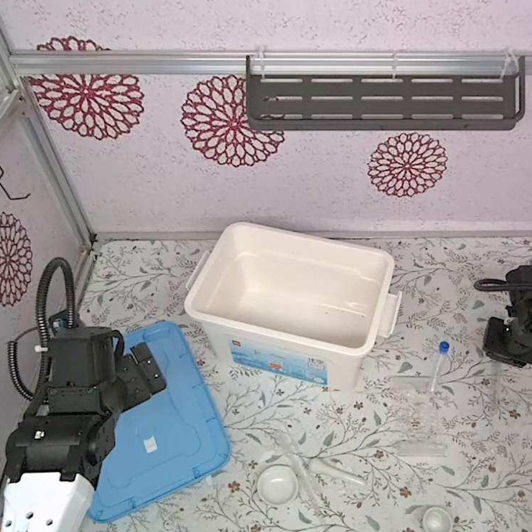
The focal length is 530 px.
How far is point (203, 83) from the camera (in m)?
0.998
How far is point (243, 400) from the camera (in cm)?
97.8
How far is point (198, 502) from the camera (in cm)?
85.8
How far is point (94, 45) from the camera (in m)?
0.936
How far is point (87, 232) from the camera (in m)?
1.251
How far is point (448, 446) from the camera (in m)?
0.916
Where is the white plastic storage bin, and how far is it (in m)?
(278, 310), 1.105 m
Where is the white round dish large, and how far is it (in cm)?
(278, 484), 86.5 cm
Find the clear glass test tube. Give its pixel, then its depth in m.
(321, 467), 0.884 m
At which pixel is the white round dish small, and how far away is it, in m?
(437, 522), 0.829 m
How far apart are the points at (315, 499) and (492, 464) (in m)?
0.304
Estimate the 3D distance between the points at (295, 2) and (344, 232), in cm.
53.2
